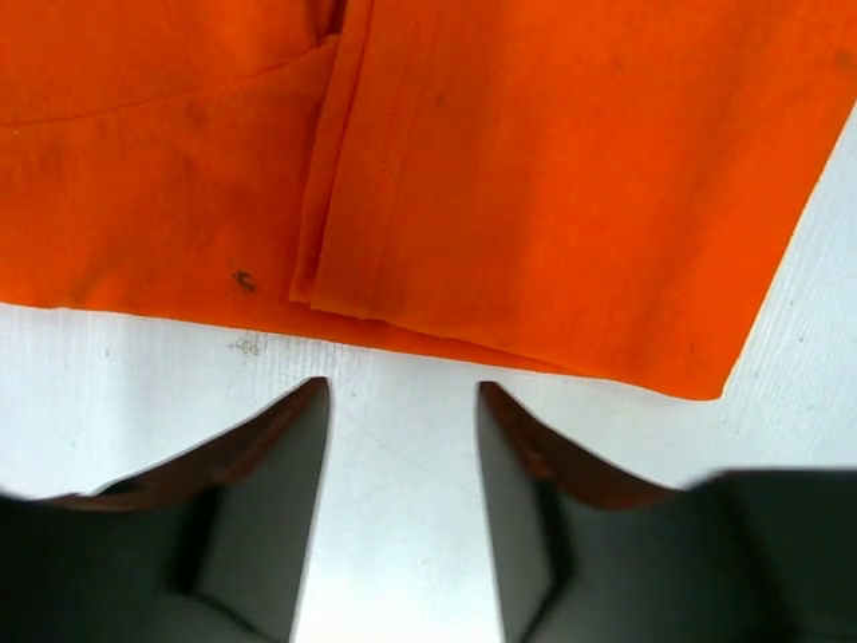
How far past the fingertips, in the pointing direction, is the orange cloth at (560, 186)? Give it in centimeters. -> Approx. 7.6cm
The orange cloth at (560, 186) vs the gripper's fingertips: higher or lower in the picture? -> Higher
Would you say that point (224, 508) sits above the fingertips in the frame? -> No
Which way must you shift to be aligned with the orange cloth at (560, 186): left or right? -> Right
